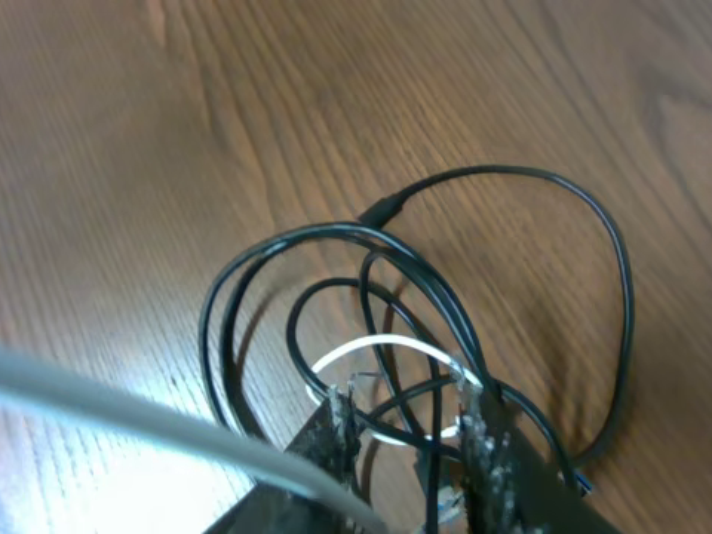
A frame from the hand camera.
* **the spot at pixel [353, 92]/the spot at pixel [15, 33] farther from lens:** The spot at pixel [15, 33]
* **the spot at pixel [408, 184] depth from viewpoint:** 0.29m
* **closer to viewer the spot at pixel [503, 364] vs the spot at pixel [196, 73]:** The spot at pixel [503, 364]
* **the spot at pixel [168, 187] distance from lens:** 0.31m
